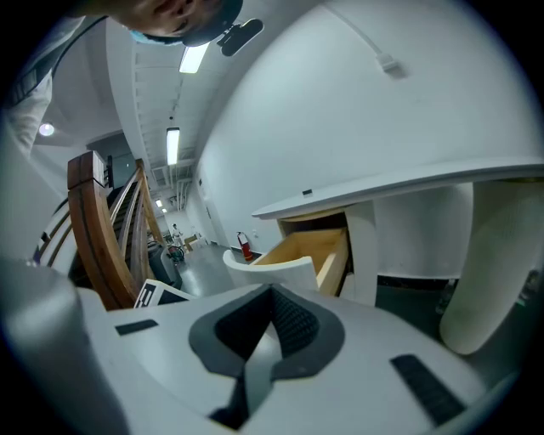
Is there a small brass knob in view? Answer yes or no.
No
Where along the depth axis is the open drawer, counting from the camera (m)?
0.47 metres
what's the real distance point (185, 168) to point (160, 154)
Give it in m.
0.96 metres
